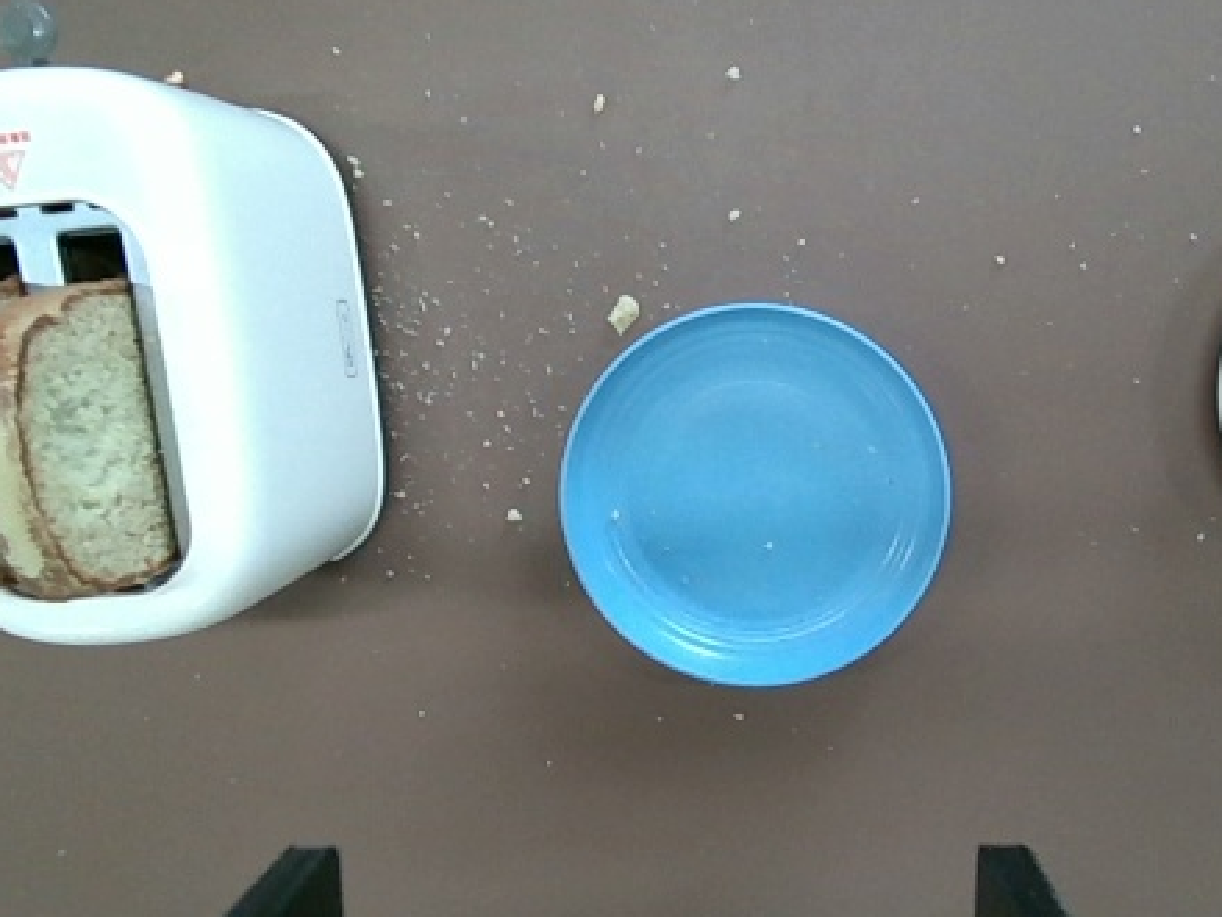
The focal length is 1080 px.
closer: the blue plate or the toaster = toaster
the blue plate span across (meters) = 0.197
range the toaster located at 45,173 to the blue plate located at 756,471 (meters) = 0.334
